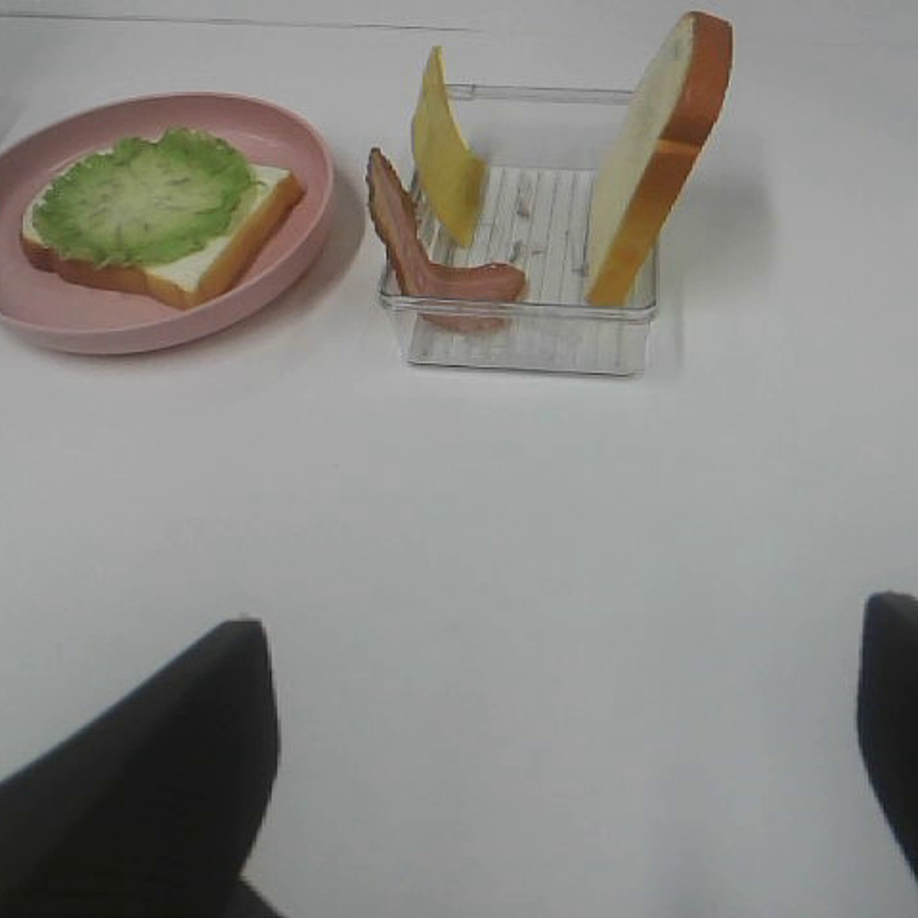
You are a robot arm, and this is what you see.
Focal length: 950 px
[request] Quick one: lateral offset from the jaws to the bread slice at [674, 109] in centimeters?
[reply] 6.1 centimeters right
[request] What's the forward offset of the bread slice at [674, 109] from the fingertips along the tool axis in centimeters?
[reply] approx. 34.2 centimeters
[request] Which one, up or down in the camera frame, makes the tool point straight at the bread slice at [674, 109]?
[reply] up
